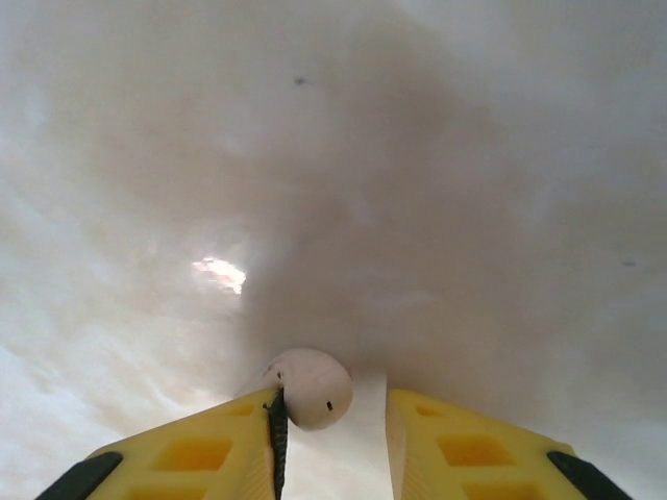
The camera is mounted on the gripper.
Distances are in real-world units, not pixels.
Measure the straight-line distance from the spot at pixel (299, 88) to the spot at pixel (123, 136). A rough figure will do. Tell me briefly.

Straight line: 38mm.

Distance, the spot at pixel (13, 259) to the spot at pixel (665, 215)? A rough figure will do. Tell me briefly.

Close to 137mm.

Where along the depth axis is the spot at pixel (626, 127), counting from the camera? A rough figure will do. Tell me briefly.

70mm from the camera.

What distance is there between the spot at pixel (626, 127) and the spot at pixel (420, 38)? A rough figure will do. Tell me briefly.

39mm or so.

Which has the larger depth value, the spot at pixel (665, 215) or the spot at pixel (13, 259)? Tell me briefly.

I think the spot at pixel (13, 259).

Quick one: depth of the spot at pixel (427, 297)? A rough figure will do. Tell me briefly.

Depth: 84mm.

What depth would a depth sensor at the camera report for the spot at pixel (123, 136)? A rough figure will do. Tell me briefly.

The camera is 82mm from the spot at pixel (123, 136).

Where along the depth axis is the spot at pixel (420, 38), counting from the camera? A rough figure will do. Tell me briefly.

Depth: 70mm.

